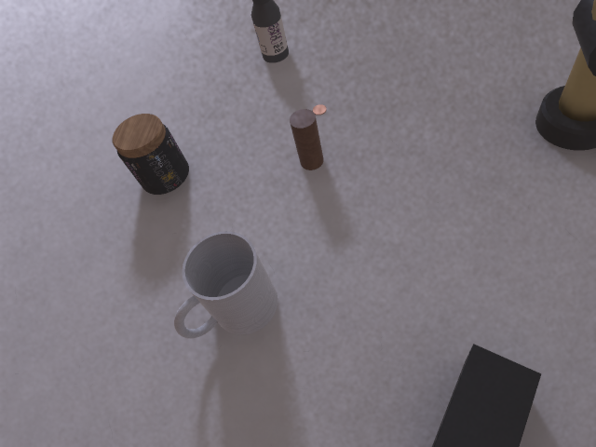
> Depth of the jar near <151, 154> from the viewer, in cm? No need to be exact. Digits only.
58
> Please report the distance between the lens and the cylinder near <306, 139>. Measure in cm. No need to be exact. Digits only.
57
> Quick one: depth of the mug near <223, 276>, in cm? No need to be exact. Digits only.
53
